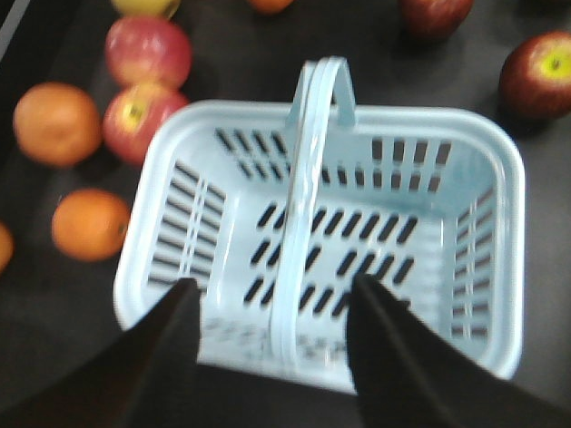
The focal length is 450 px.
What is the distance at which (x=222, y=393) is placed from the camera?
408 millimetres

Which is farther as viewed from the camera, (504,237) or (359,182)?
(359,182)

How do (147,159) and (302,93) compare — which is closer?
(302,93)

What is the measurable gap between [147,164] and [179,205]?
4.7 cm

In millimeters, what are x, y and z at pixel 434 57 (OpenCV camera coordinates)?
(169, -179, 514)

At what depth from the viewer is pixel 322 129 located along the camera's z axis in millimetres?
233

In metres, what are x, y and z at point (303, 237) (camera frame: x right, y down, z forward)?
(0.009, 0.012, 0.226)

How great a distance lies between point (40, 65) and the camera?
0.611m

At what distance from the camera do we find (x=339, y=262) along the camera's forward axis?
452mm

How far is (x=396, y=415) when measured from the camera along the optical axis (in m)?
0.062

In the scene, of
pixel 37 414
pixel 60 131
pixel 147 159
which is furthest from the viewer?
pixel 60 131

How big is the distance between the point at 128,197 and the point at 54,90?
0.481 ft

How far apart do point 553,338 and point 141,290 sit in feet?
1.204

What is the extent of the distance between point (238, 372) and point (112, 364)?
412 mm

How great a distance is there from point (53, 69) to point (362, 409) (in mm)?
665

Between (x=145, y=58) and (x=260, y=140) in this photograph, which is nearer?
(x=260, y=140)

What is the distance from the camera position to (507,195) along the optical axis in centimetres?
30.5

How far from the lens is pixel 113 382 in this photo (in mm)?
71

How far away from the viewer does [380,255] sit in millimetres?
443

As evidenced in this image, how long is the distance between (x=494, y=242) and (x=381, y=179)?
14.5 cm

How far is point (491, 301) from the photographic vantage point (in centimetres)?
30.1

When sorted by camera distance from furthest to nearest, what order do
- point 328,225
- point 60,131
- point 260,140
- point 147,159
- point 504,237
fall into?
point 60,131
point 328,225
point 260,140
point 147,159
point 504,237

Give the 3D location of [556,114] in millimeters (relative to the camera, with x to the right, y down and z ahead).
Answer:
(247, -91, 417)
